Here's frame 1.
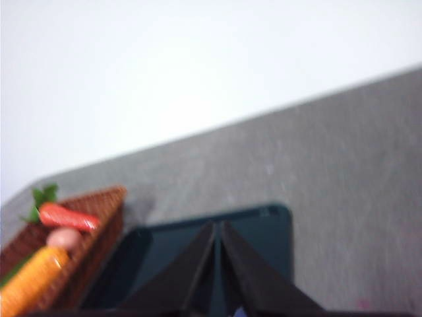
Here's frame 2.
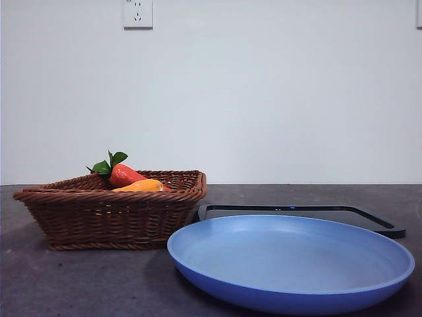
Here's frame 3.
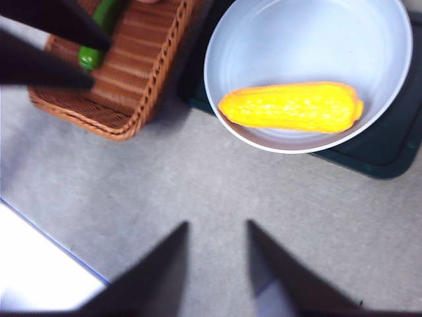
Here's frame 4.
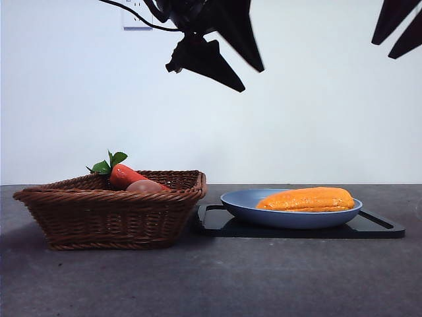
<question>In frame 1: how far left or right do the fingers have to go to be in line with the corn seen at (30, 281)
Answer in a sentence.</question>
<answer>With respect to the gripper tips, the lateral displacement of the corn seen at (30, 281) is 24.8 centimeters to the left.</answer>
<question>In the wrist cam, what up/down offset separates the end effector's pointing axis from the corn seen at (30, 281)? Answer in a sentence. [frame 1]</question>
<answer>The gripper's vertical error to the corn seen at (30, 281), expressed in its own frame, is 22.6 centimeters down.</answer>
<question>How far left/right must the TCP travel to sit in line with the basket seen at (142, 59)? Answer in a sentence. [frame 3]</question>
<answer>The sideways correction needed to align the end effector with the basket seen at (142, 59) is 9.8 centimeters to the left.</answer>
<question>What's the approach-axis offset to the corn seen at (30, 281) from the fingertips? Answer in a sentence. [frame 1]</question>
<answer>Along the tool axis, the corn seen at (30, 281) sits beyond the tool tip by 20.7 centimeters.</answer>
